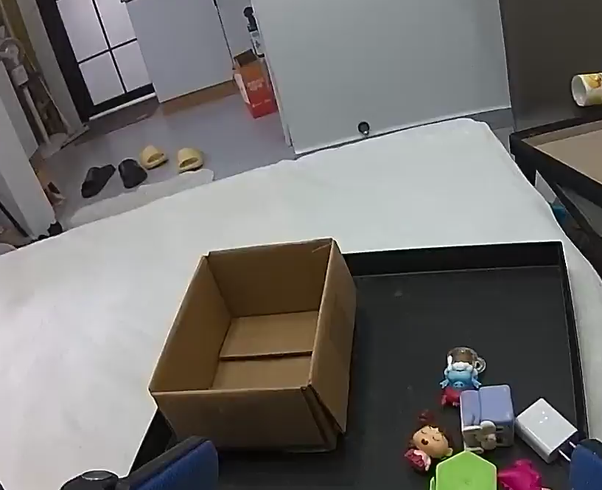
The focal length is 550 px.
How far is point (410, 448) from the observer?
0.441m

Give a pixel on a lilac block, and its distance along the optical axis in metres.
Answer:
(487, 406), 0.414 metres

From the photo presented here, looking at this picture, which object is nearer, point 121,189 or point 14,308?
point 14,308

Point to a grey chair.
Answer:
(583,30)

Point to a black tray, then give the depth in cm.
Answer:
[450,296], 58.5 cm

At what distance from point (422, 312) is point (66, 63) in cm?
354.0

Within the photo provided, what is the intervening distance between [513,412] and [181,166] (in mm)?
2050

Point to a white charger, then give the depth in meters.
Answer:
(546,425), 0.406 meters

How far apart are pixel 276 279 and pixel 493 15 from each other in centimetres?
155.0

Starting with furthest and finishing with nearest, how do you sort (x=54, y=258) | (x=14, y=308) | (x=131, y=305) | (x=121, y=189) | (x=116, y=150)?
(x=116, y=150) → (x=121, y=189) → (x=54, y=258) → (x=14, y=308) → (x=131, y=305)

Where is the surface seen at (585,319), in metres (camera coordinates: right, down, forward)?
(0.285, 0.071, 0.497)

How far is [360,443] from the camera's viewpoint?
0.471m

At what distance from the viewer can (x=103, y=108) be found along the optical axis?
3.566m

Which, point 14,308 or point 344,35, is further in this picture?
point 344,35

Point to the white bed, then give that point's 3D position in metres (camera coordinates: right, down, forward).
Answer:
(8,340), at (-0.483, 0.138, 0.797)

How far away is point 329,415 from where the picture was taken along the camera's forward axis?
44.0 centimetres

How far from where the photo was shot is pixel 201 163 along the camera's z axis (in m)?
2.292

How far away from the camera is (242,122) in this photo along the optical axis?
102.38 inches

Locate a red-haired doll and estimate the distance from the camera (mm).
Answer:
(428, 443), 418 mm

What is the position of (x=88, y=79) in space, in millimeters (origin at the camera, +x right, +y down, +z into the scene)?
(-1480, -1144, 3463)

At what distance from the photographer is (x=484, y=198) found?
737 millimetres

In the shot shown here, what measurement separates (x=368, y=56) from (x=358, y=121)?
0.249m

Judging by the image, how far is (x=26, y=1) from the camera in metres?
3.076
